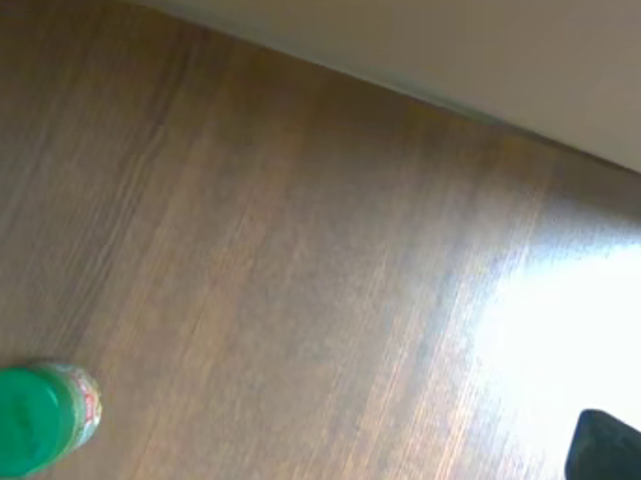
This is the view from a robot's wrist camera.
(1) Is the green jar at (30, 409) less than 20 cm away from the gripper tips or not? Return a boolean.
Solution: False
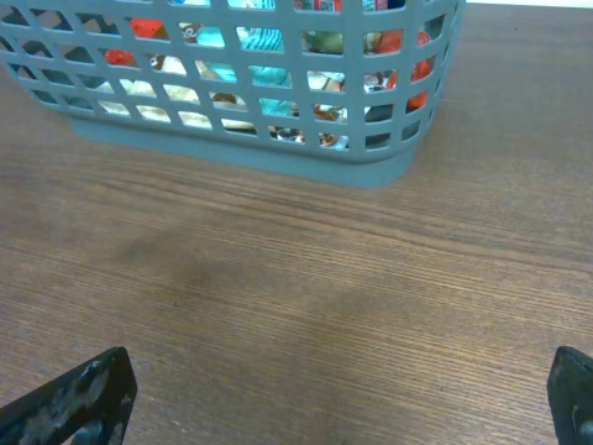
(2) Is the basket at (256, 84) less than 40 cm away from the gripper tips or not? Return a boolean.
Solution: True
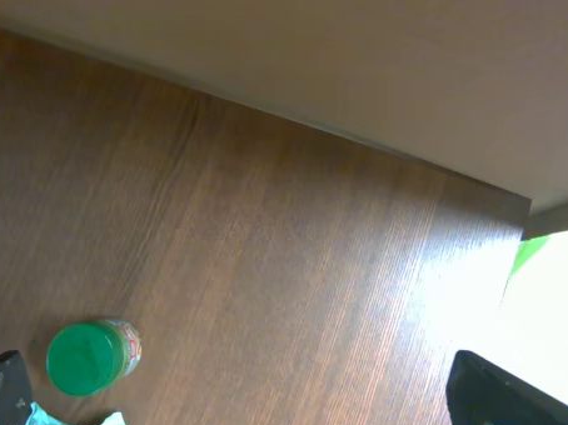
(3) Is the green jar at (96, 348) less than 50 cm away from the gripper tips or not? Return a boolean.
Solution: True
